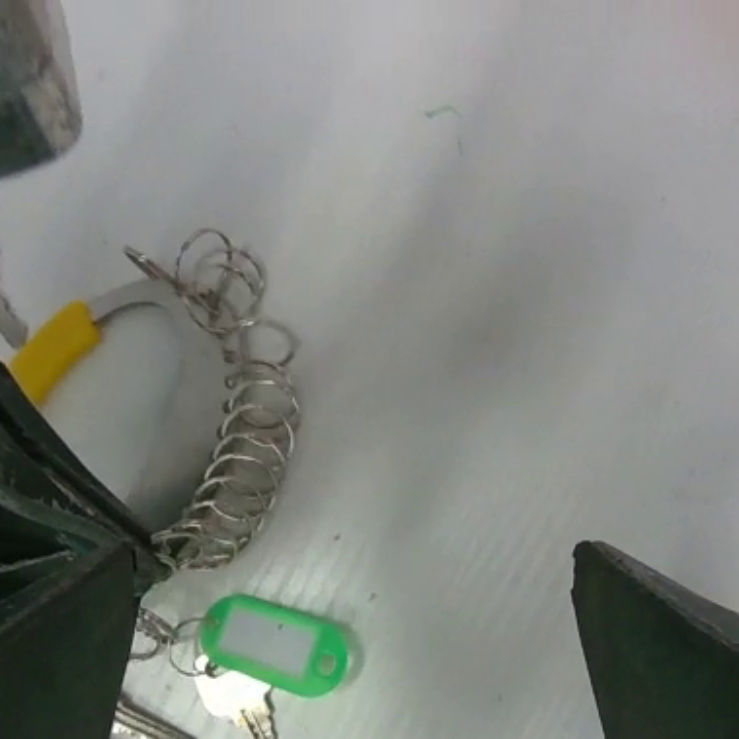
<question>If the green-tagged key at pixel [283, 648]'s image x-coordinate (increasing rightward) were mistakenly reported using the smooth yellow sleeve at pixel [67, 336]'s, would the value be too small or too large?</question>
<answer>too small</answer>
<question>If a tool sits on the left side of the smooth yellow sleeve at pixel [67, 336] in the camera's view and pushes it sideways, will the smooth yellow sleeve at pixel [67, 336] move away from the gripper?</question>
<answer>no</answer>
